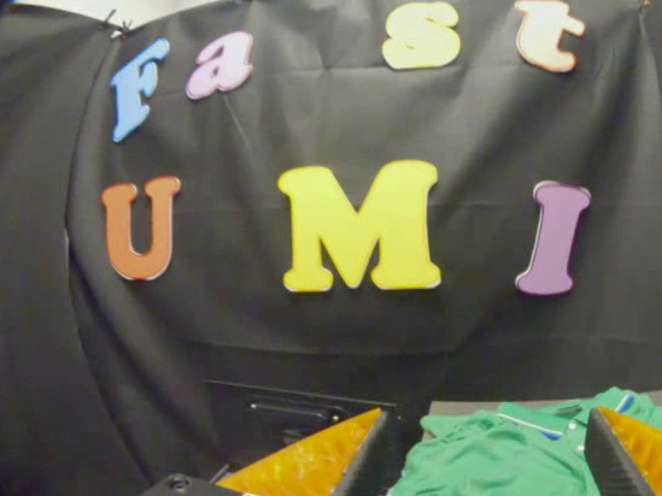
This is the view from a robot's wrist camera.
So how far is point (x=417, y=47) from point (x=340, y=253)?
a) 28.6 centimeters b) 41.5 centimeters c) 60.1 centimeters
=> c) 60.1 centimeters
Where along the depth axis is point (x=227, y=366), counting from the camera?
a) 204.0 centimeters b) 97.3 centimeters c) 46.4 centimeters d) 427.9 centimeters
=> b) 97.3 centimeters
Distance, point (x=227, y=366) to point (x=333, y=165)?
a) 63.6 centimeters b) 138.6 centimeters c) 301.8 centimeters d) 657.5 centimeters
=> a) 63.6 centimeters
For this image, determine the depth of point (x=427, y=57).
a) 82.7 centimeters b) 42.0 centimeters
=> a) 82.7 centimeters
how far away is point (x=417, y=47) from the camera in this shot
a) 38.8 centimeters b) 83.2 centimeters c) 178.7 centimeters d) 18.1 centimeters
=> b) 83.2 centimeters
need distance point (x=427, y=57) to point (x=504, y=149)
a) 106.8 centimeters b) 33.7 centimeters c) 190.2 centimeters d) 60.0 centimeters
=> b) 33.7 centimeters
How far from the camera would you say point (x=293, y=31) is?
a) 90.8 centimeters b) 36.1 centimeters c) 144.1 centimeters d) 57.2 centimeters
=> a) 90.8 centimeters
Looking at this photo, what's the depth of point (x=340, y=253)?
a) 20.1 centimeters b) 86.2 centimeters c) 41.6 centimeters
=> b) 86.2 centimeters
